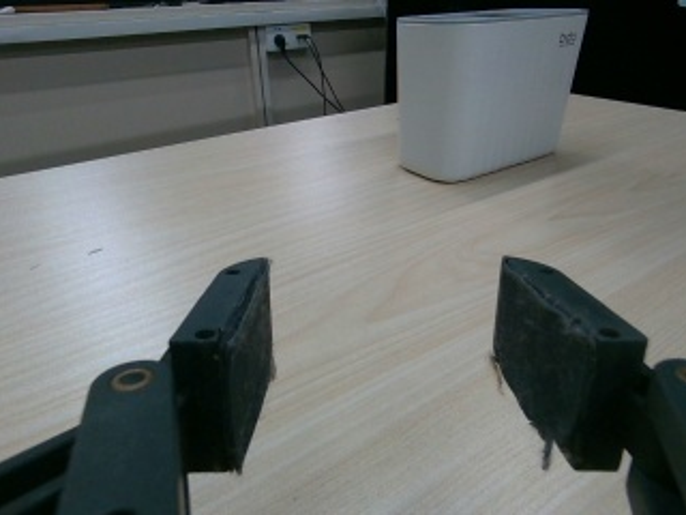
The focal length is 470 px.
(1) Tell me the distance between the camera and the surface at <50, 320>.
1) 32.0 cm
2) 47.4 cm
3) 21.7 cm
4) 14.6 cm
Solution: 3
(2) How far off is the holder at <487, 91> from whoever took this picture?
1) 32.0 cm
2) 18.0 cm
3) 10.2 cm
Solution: 1
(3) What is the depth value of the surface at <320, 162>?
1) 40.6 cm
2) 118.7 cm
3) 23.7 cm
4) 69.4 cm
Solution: 1
